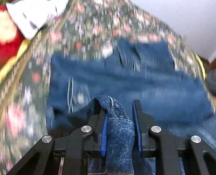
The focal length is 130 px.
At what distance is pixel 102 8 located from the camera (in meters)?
0.56

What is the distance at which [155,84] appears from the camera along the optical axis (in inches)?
15.35

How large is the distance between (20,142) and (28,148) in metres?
0.02

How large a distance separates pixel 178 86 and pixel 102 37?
329 millimetres

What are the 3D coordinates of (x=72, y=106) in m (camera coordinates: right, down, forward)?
(-0.076, 0.041, 0.273)

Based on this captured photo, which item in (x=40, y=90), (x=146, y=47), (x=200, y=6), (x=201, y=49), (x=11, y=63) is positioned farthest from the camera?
(x=201, y=49)

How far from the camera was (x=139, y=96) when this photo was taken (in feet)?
1.16

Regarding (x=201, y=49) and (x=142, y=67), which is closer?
(x=142, y=67)

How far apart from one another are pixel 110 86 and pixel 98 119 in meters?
0.26

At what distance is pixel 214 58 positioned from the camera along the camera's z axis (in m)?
1.79

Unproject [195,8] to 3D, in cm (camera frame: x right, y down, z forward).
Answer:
(113.6, -101.1, 119.0)

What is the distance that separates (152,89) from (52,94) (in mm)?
273

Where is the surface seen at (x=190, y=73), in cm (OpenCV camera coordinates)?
(36.0, -5.4, 49.2)

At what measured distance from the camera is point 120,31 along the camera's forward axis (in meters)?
0.57

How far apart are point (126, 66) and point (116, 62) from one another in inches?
1.24

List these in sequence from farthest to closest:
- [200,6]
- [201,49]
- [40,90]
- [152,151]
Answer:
[201,49] > [200,6] > [40,90] > [152,151]

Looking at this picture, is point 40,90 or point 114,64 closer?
point 40,90

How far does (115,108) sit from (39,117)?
20.3 centimetres

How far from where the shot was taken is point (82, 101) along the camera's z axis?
0.29m

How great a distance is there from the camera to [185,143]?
6.5cm

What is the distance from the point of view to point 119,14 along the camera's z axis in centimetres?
59.0

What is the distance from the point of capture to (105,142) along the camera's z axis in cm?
8.2

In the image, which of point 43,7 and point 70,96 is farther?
point 43,7
